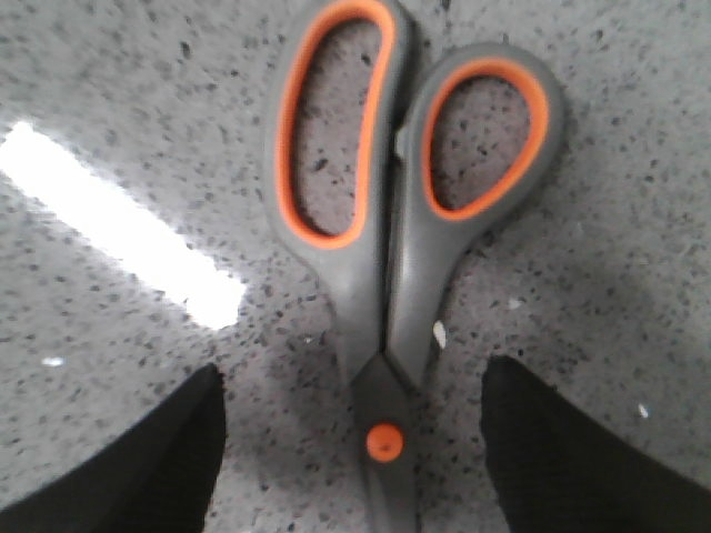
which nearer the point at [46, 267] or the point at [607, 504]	the point at [607, 504]
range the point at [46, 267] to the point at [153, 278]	0.029 m
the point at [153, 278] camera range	0.151 m
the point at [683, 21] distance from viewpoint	0.153 m
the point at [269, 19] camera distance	0.149 m
